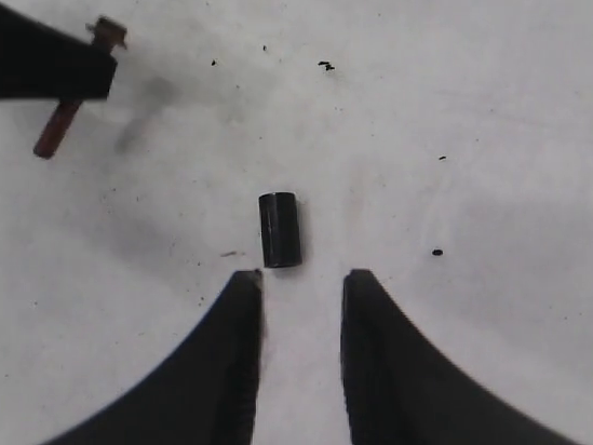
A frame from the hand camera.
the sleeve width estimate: 0.7 inches
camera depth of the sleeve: 9.7 inches
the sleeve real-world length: 1.4 inches
